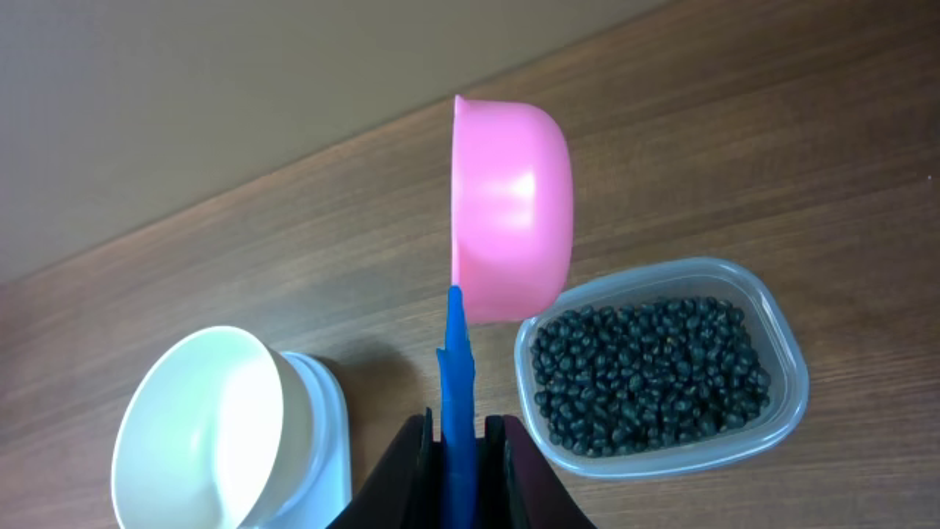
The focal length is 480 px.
### Do you know how wide the bowl at x=699, y=276 is (centimetres)? A rough figure will do.
About 16 cm, judging by the image.

### How far does the pink scoop at x=514, y=243 lie from the point of view of this shot (centimetres)? A rough figure will do.
About 14 cm.

